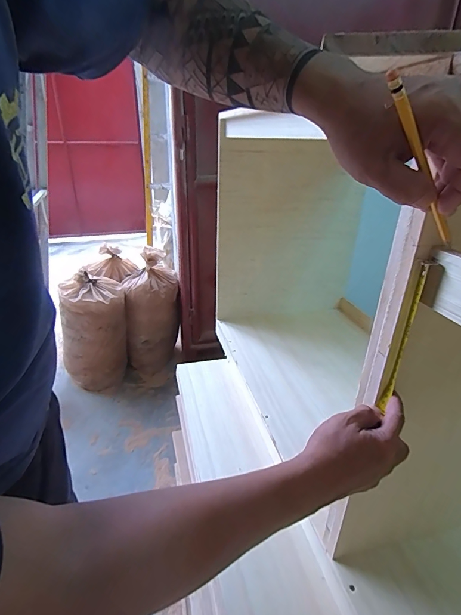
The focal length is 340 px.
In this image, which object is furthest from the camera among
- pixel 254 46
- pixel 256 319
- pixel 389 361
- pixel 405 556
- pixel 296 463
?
pixel 256 319

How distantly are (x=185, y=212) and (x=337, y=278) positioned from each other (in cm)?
73.1

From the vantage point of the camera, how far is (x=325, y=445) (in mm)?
361

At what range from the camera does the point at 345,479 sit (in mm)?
345

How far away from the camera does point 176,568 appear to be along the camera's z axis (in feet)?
0.795

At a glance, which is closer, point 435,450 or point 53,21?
point 53,21

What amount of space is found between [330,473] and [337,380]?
0.730m

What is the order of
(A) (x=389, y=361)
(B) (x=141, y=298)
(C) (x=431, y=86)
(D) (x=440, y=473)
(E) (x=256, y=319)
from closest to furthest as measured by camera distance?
(C) (x=431, y=86)
(A) (x=389, y=361)
(D) (x=440, y=473)
(E) (x=256, y=319)
(B) (x=141, y=298)

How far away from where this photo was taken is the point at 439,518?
0.647 meters

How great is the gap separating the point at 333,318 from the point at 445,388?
26.83 inches

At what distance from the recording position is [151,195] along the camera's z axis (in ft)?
7.281

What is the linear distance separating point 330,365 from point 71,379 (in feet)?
4.087

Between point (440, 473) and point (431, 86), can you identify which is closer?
point (431, 86)

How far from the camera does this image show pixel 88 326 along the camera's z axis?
1.523 metres

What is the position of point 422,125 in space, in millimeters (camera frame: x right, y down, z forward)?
(137, -130, 248)

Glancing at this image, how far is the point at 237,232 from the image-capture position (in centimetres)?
123.9

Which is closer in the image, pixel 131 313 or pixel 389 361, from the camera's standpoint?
pixel 389 361

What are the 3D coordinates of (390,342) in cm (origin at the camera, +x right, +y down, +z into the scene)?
(19.0, 4.2, 41.5)

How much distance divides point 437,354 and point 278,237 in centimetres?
69.9

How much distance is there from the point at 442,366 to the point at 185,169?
1.195 meters

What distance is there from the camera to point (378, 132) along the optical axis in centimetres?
25.8

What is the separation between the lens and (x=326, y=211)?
1270 millimetres

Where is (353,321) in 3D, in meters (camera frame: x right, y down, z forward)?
(0.482, 0.054, 1.359)
